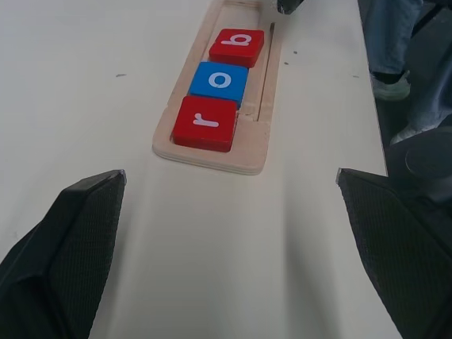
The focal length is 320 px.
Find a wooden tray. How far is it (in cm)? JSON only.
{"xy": [227, 13], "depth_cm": 26.3}
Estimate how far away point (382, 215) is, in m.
0.08
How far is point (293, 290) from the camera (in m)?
0.13
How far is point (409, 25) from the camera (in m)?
0.87
